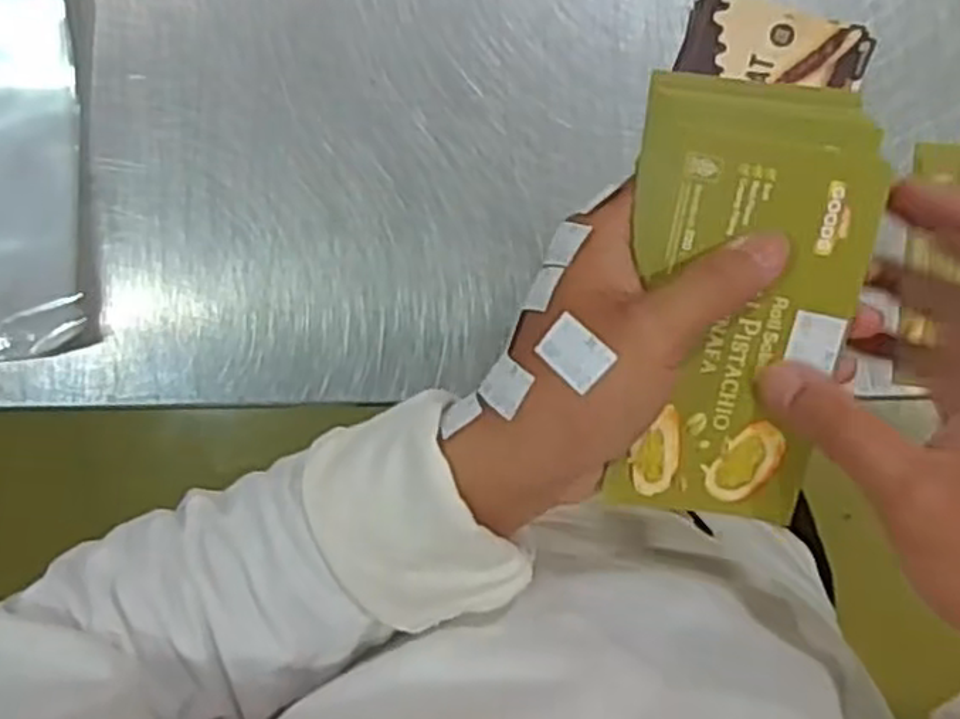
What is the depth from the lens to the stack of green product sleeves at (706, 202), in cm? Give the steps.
Edge pixels: (774, 86), (723, 515)
Physical size across the line of sight: about 14.9 cm
Size in pixels = sqrt((774 - 723)^2 + (515 - 86)^2) = 432 px
Focal length: about 900 px
Distance from the camera = focal length * physical size / size in pixels = 900 * 14.9 / 432 = 31.0 cm
